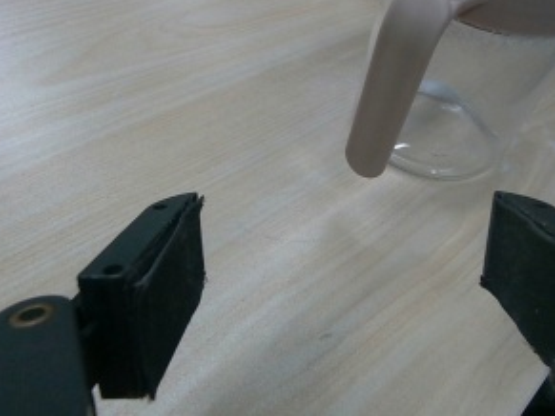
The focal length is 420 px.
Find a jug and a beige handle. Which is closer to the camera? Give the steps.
Jug: at (456, 71), depth ≈ 15.4 cm
Beige handle: at (420, 10), depth ≈ 11.9 cm
Comparison: 11.9 < 15.4
Answer: beige handle
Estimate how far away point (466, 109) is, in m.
0.17
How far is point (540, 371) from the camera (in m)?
0.14
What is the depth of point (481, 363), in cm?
14.2
